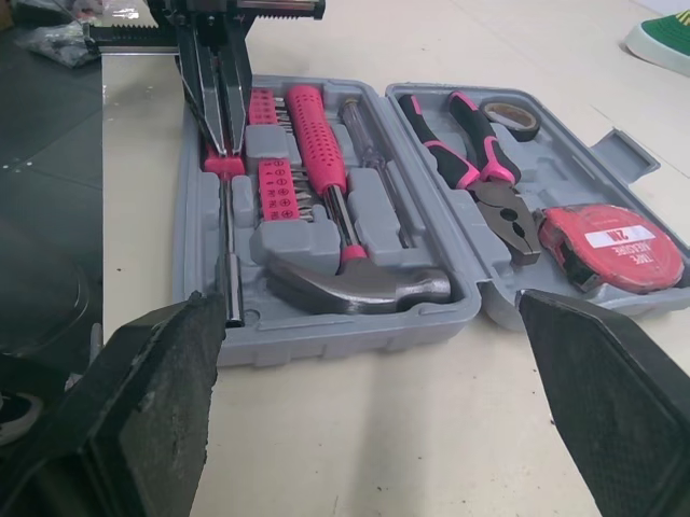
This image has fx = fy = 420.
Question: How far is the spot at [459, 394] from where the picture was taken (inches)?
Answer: 6.4 inches

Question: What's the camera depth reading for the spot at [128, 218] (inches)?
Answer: 7.4 inches

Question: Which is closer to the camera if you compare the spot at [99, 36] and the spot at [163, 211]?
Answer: The spot at [163, 211]

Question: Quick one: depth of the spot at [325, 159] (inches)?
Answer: 8.7 inches

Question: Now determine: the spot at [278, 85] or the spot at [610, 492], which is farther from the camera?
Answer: The spot at [278, 85]

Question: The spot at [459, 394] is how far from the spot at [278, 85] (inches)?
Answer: 8.4 inches

